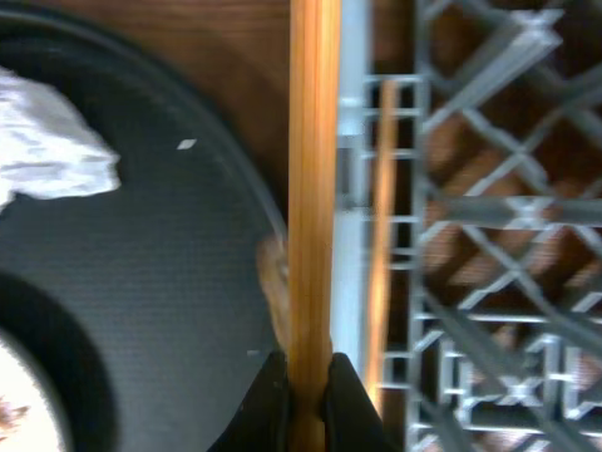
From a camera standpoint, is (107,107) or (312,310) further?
(107,107)

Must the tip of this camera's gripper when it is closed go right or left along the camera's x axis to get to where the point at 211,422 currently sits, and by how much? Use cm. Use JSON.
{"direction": "left", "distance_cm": 5.0}

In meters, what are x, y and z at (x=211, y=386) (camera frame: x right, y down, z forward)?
(-0.050, 0.089, 0.226)

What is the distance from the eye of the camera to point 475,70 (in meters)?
0.152

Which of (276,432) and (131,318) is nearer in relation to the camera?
(276,432)

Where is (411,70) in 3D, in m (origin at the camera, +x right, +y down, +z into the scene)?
(0.055, -0.077, 0.203)

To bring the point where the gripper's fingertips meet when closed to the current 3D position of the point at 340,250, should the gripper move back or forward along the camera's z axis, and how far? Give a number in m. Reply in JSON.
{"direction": "forward", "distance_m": 0.024}

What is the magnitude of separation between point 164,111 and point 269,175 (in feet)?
0.219

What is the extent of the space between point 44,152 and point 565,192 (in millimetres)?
265

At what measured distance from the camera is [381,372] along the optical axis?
7.95 inches

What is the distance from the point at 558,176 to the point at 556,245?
3.4cm

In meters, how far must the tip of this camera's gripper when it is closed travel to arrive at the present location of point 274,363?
0.013

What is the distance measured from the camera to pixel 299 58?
69 mm

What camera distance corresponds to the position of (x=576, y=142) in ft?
0.645

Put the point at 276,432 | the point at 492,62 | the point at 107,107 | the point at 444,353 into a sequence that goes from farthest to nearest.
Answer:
1. the point at 107,107
2. the point at 444,353
3. the point at 492,62
4. the point at 276,432

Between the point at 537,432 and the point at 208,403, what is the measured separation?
0.170 m

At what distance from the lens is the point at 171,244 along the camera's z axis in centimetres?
22.3

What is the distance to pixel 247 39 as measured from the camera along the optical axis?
0.721 feet

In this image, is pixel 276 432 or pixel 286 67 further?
pixel 286 67

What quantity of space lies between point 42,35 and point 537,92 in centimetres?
25.5

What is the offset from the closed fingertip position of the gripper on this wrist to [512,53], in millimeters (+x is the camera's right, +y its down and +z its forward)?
(67, -88, 31)

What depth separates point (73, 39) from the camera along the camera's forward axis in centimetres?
21.0

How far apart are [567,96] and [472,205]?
0.066 m

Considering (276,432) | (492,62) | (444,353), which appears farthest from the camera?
(444,353)

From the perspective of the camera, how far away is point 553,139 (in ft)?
0.648

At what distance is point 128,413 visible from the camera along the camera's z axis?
23.1 cm

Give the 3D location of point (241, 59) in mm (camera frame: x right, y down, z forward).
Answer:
(-32, -90, 220)
